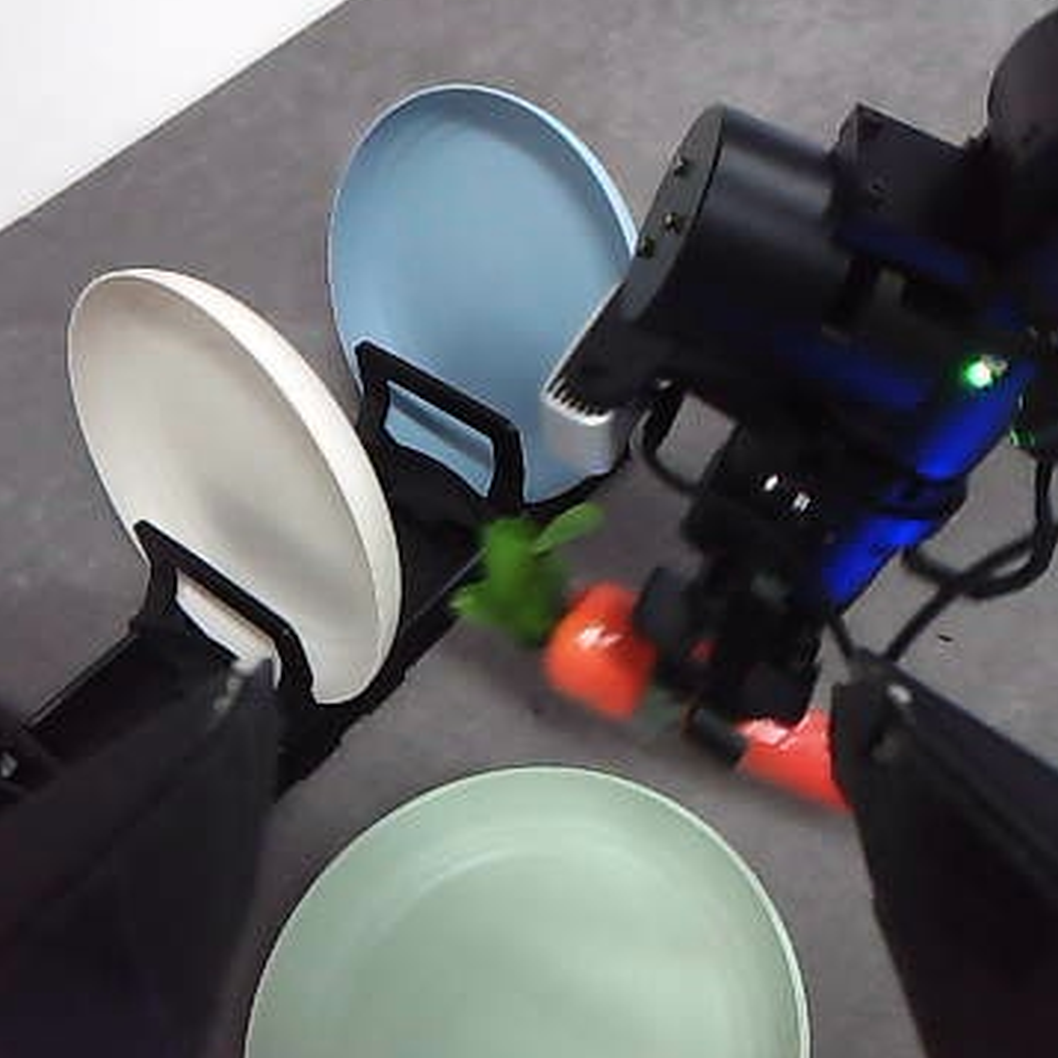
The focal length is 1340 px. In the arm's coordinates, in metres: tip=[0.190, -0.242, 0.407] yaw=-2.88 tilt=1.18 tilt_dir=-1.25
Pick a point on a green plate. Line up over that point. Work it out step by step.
Green plate: pixel (542, 950)
Going straight down, the gripper lands: below the image
Gap right in the image: about -0.057 m
Gap up in the image: about 0.161 m
Image right, in the arm's axes = (cos(yaw), sin(yaw)) = (cos(-2.88), sin(-2.88)) = (-0.966, -0.259)
Image up, in the arm's axes = (-sin(yaw), cos(yaw)) = (0.259, -0.966)
Move = gap right * image right + gap up * image up = -0.057 * (-0.966, -0.259) + 0.161 * (0.259, -0.966) = (0.097, -0.141) m
New position = tip + move = (0.190, -0.242) + (0.097, -0.141) = (0.287, -0.383) m
Distance to move = sqrt(0.097^2 + (-0.141)^2) = 0.171 m
Lined up before the move (within 0.02 m)? 0.171 >= 0.02, so no
